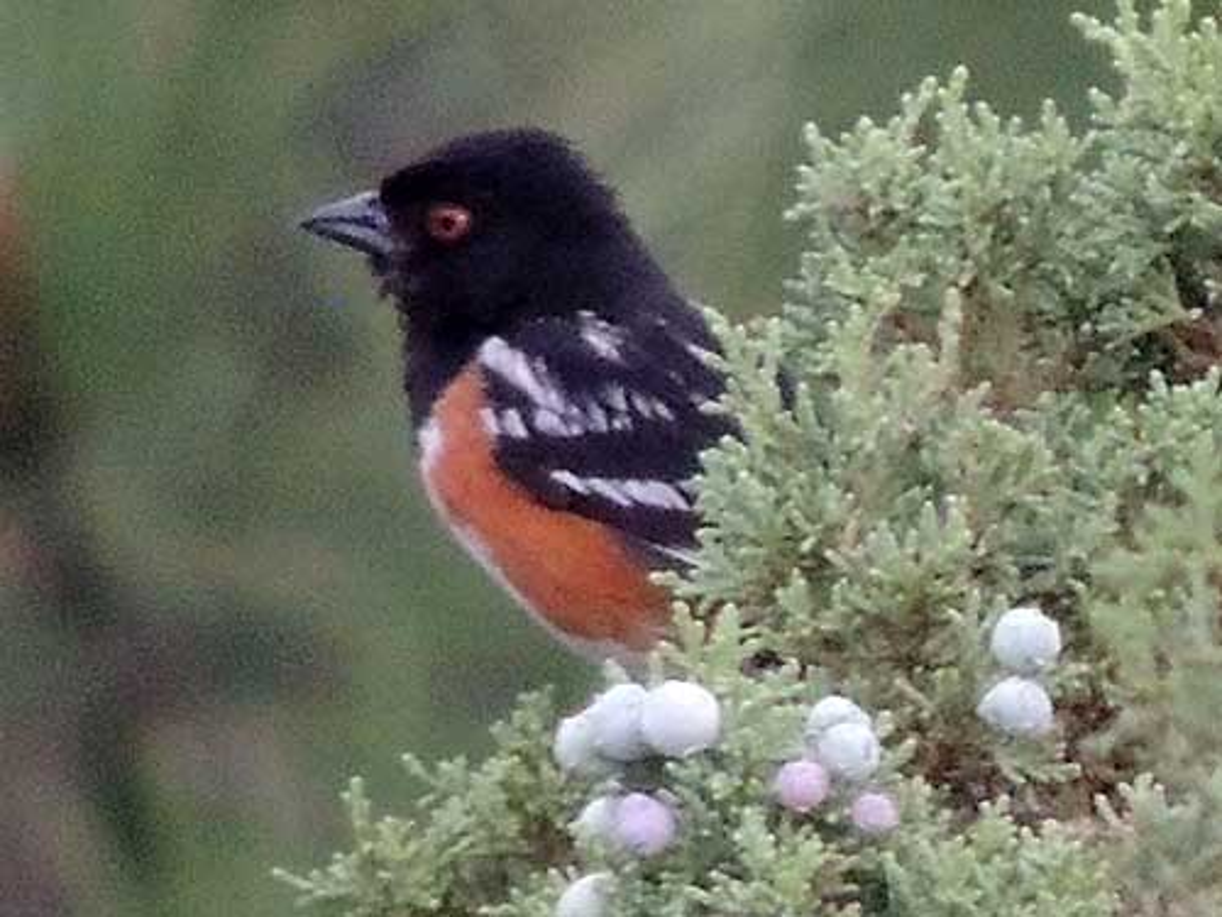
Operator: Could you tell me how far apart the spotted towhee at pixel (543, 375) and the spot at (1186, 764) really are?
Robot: 275 mm
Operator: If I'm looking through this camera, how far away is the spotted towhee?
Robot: 657 mm
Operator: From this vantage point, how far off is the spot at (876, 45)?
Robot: 508 mm
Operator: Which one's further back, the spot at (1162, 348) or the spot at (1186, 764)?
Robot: The spot at (1162, 348)
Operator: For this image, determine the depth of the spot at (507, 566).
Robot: 634 mm
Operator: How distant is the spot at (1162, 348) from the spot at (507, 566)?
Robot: 197 mm
